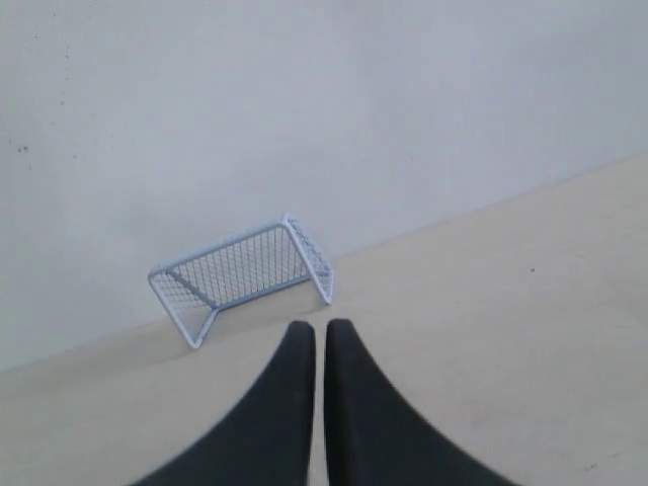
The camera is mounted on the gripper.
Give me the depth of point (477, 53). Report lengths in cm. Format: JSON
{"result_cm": 59.3}
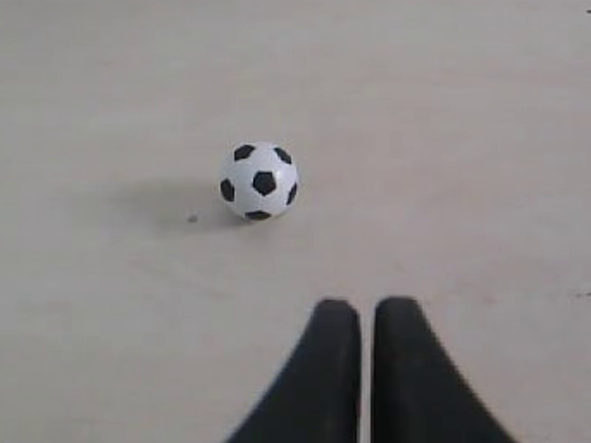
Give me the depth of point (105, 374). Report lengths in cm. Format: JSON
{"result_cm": 34.7}
